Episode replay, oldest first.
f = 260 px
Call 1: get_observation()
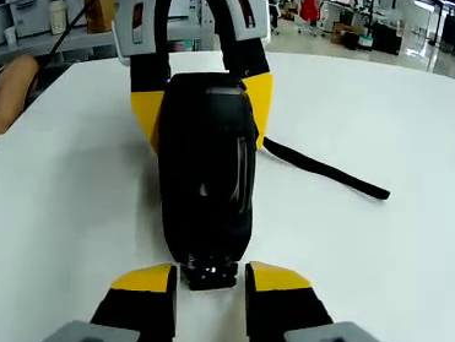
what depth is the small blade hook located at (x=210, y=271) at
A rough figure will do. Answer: 0.12 m
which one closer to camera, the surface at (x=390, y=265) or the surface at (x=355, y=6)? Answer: the surface at (x=390, y=265)
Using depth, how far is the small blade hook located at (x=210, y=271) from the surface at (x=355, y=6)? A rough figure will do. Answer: 5.46 m
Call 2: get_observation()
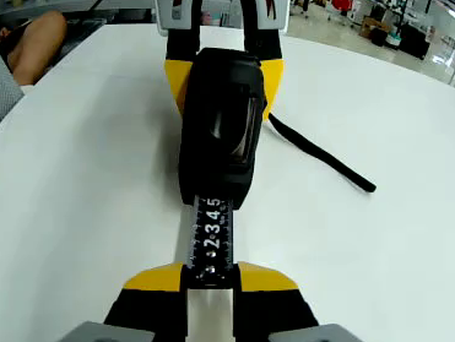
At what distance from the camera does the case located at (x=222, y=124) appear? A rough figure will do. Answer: 0.14 m
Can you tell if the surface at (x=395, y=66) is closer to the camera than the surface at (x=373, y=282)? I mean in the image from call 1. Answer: no
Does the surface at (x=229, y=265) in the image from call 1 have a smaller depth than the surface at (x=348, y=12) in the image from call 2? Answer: yes
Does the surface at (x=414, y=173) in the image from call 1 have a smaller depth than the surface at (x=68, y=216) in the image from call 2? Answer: no
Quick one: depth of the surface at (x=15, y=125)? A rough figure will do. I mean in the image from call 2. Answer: 0.20 m
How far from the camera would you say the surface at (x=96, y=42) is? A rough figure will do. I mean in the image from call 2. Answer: 0.36 m
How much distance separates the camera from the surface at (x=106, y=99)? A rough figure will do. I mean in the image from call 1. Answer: 0.29 m
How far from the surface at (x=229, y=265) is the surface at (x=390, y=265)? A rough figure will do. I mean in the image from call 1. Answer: 0.11 m
